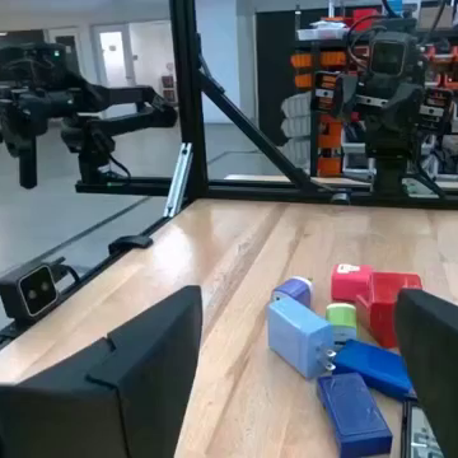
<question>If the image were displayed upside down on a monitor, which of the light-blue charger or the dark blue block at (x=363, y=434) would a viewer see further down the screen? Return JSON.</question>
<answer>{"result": "the light-blue charger"}</answer>
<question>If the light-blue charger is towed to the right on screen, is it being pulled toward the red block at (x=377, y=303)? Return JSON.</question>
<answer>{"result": "yes"}</answer>
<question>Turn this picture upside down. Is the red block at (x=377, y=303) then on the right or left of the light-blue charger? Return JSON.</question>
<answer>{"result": "left"}</answer>
